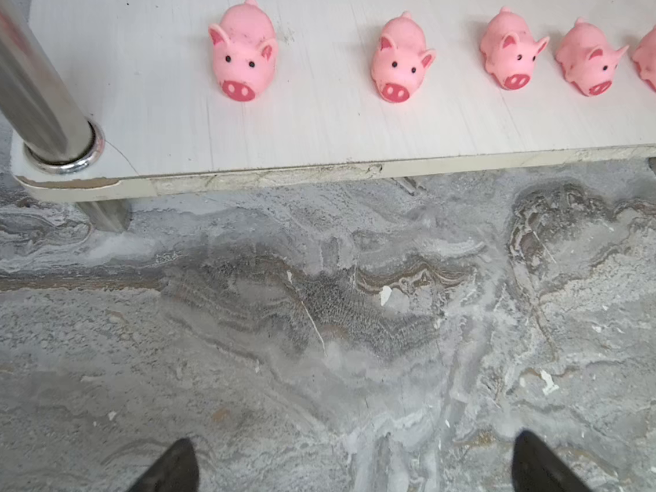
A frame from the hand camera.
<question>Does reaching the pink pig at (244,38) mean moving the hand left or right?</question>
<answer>Left.</answer>
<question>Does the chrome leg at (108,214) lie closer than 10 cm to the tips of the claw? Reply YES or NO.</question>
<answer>NO.</answer>
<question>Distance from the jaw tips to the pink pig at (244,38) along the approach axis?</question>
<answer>0.147 m.</answer>
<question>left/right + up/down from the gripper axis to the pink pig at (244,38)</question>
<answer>0.055 m left, 0.081 m up.</answer>
